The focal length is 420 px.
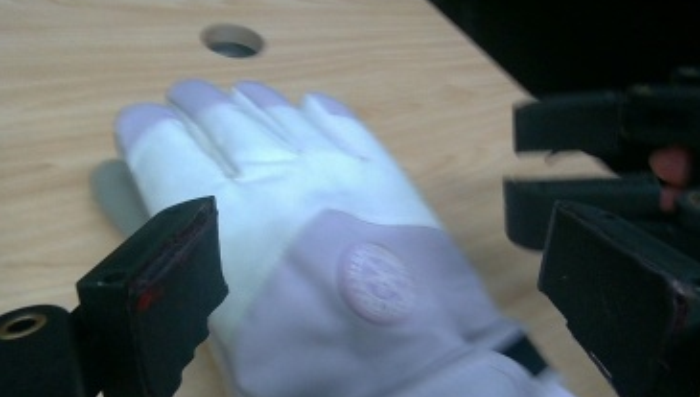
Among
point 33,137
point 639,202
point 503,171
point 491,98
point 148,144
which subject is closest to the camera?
point 639,202

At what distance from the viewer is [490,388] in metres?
0.127

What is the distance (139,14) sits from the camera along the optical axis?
0.329 m

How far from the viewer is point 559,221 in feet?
0.296

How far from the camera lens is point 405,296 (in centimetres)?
14.3

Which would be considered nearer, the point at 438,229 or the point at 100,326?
the point at 100,326

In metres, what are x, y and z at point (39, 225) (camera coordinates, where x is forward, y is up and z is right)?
(0.200, -0.013, -0.153)

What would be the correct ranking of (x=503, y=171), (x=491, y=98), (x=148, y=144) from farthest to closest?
(x=491, y=98) → (x=503, y=171) → (x=148, y=144)

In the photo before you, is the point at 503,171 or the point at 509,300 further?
the point at 503,171

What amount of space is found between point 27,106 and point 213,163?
165mm

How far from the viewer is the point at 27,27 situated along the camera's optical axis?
0.286 metres

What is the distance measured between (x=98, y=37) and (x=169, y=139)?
0.626 feet

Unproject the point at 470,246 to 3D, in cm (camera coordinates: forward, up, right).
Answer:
(26.5, -3.1, 7.7)

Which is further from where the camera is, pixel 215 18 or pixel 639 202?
pixel 215 18

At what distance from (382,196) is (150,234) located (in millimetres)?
110

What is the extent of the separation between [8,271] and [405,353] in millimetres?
179

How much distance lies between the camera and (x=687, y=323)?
0.204 feet

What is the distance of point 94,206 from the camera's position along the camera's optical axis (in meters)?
0.215

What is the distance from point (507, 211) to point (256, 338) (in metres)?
0.088

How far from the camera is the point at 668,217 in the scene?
101mm

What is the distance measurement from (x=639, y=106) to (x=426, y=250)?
0.098 metres

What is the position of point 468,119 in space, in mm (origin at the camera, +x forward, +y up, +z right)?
(357, 67, 101)

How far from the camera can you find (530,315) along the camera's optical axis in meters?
0.244
